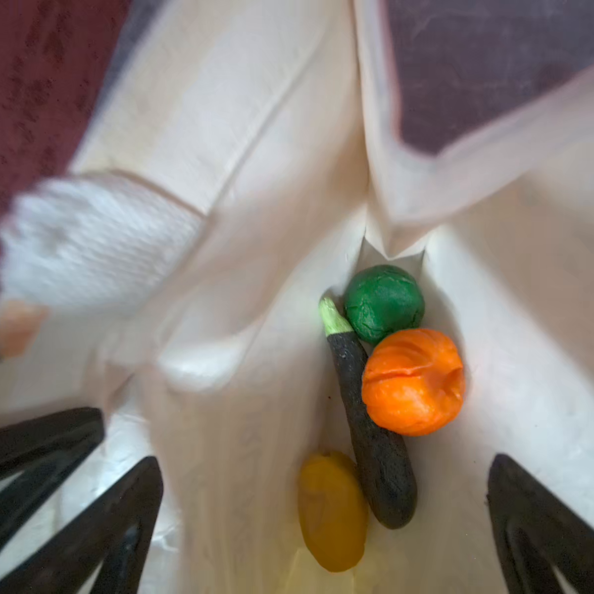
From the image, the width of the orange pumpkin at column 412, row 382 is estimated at 71 millimeters.
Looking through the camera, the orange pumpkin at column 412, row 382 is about 217 millimeters away.
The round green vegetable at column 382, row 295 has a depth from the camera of 270 millimeters.
